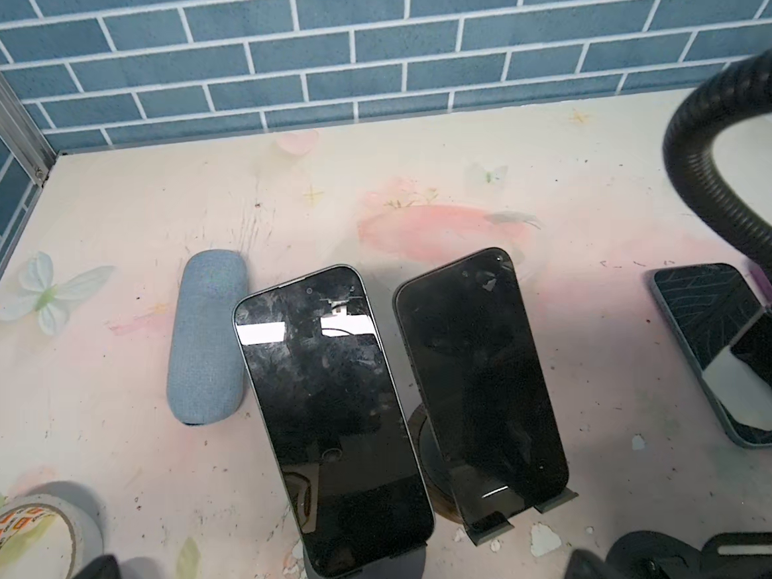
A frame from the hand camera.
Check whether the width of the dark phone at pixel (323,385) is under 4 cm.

No

